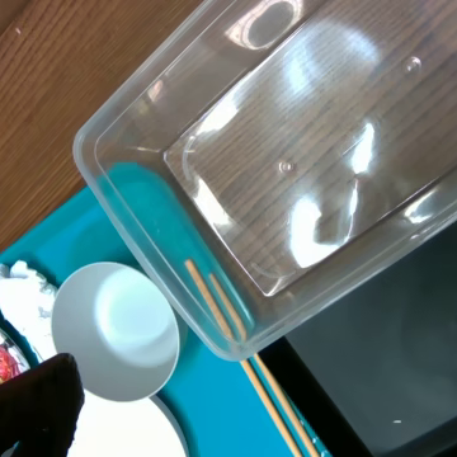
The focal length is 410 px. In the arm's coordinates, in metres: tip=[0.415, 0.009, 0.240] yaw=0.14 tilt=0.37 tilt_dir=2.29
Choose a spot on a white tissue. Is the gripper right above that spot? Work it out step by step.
White tissue: at (23, 293)
Spot straight below the gripper: (341, 234)
Offset right in the picture ≈ -0.293 m
Offset up in the picture ≈ -0.064 m
Picture right, in the arm's axes = (cos(yaw), sin(yaw)) = (cos(0.14), sin(0.14)) = (0.990, 0.140)
Picture up, in the arm's axes = (-sin(yaw), cos(yaw)) = (-0.140, 0.990)
Move = offset right × picture right + offset up × picture up = -0.293 × (0.990, 0.140) + (-0.064) × (-0.140, 0.990) = (-0.281, -0.104) m
Goal = tip + move = (0.415, 0.009) + (-0.281, -0.104) = (0.134, -0.095) m
Distance to move = √((-0.281)² + (-0.104)²) = 0.300 m
Lined up (within 0.02 m)? 0.300 ≥ 0.02, so no
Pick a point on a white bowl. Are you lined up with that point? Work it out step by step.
White bowl: at (114, 323)
Spot straight below the gripper: (341, 234)
Offset right in the picture ≈ -0.209 m
Offset up in the picture ≈ -0.091 m
Picture right, in the arm's axes = (cos(yaw), sin(yaw)) = (cos(0.14), sin(0.14)) = (0.990, 0.140)
Picture up, in the arm's axes = (-sin(yaw), cos(yaw)) = (-0.140, 0.990)
Move = offset right × picture right + offset up × picture up = -0.209 × (0.990, 0.140) + (-0.091) × (-0.140, 0.990) = (-0.194, -0.119) m
Goal = tip + move = (0.415, 0.009) + (-0.194, -0.119) = (0.221, -0.110) m
Distance to move = √((-0.194)² + (-0.119)²) = 0.228 m
Lined up (within 0.02 m)? 0.228 ≥ 0.02, so no
